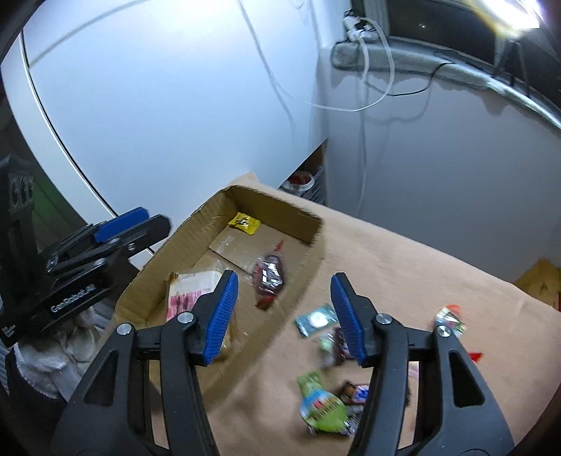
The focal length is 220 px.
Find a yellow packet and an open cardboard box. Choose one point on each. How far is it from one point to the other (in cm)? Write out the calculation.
Yellow packet: at (244, 223), depth ≈ 32.3 cm
Open cardboard box: at (301, 213), depth ≈ 25.4 cm
Gap in the image plane ≈ 7.9 cm
Depth gap = 32.3 - 25.4 = 6.9 cm
Straight-line distance = √(gap in the image plane² + depth gap²) = √(7.9² + 6.9²) = 10.5 cm
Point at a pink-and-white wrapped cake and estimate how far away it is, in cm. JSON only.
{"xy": [191, 288], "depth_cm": 23.0}
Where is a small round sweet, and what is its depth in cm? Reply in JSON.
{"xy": [451, 321], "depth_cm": 16.6}
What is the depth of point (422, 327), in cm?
18.7
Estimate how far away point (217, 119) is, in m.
0.346
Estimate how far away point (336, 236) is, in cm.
29.1
